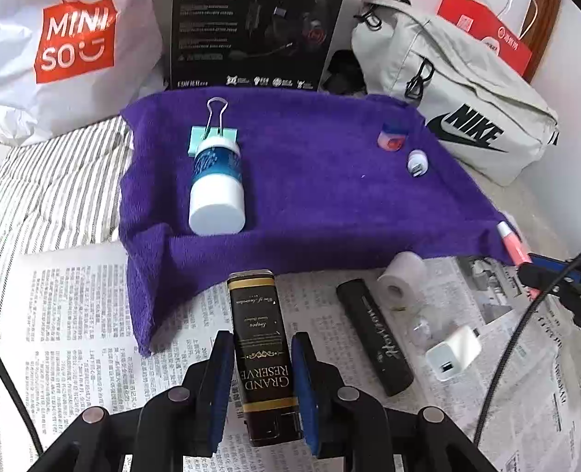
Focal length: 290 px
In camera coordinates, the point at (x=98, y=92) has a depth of 9 inches.
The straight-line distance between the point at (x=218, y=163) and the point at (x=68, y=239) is 5 inches.
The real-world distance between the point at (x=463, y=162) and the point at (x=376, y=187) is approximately 10 inches.
